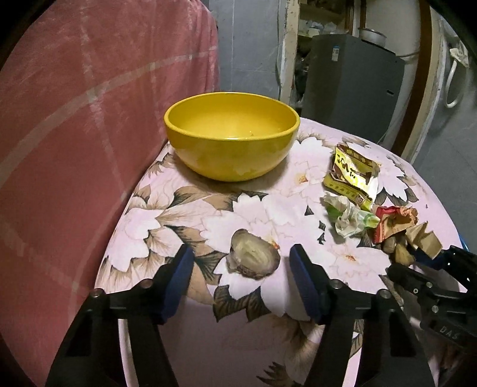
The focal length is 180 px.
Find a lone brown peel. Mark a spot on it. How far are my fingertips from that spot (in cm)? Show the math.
Where the fingertips would meet: pixel (239, 248), depth ≈ 13.1 cm
Lone brown peel: pixel (253, 258), depth ≈ 11.3 cm
Forward = object depth − fingertip depth = 11.3 − 13.1 = -1.8 cm
Right of the fingertips ≈ 0.9 cm
Down from the fingertips ≈ 0.2 cm
Straight-line distance = √(forward² + right² + down²) = √((-1.8)² + 0.9² + 0.2²) = 2.0 cm
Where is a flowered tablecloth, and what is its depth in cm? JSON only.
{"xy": [184, 208], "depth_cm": 14.9}
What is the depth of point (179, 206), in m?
0.149
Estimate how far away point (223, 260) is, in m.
0.123
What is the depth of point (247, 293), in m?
0.107
